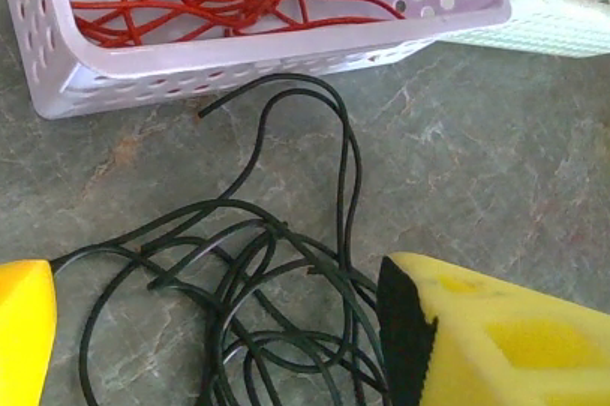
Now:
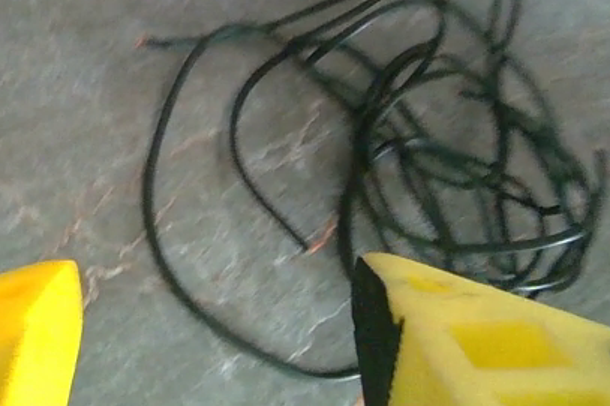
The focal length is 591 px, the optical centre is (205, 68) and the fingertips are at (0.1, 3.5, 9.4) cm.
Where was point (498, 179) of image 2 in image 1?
[348, 355]
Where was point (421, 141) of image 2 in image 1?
[268, 333]
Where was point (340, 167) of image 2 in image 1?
[195, 368]
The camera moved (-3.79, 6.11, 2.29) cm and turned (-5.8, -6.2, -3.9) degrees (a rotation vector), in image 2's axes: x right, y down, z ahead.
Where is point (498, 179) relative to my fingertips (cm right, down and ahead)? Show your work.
Match in image 1: (348, 355)
Lens distortion: small
Without the rotation = (348, 355) rotated by (5.8, 6.2, 3.9) degrees = (392, 303)
Parallax in y = 303 - 179 = 124 px
Pixels from centre = 303 - 68 = 235 px
Depth = (focal length * move down - pixels from centre * move ahead) / parallax = (591 * 6.11 - 235 * 2.29) / 124 = (3611.01 - 538.15) / 124 = 3072.86 / 124 = 24.8 cm
Right of the camera = (x - centre x) * depth / focal length = (498 - 205) * 24.8 / 591 = 12.3 cm
Down from the camera = (y - centre y) * depth / focal length = (179 - 68) * 24.8 / 591 = 4.7 cm
From the fingertips = (right, down, depth) - fingertips = (12.3, 4.7, 24.8) - (0.1, 3.5, 9.4) = (12.2, 1.2, 15.4) cm
Between the fingers? no
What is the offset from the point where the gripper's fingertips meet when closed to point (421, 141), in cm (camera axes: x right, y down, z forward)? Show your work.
Match in image 1: (268, 333)
Lens distortion: small
Without the rotation = (268, 333) rotated by (5.8, 6.2, 3.9) degrees = (314, 273)
Parallax in y = 273 - 141 = 132 px
Pixels from centre = 273 - 68 = 205 px
Depth = (focal length * move down - pixels from centre * move ahead) / parallax = (591 * 6.11 - 205 * 2.29) / 132 = (3611.01 - 469.45) / 132 = 3141.56 / 132 = 23.8 cm
Right of the camera = (x - centre x) * depth / focal length = (421 - 205) * 23.8 / 591 = 8.7 cm
Down from the camera = (y - centre y) * depth / focal length = (141 - 68) * 23.8 / 591 = 2.9 cm
From the fingertips = (right, down, depth) - fingertips = (8.7, 2.9, 23.8) - (0.1, 3.5, 9.4) = (8.6, -0.6, 14.4) cm
Between the fingers? no
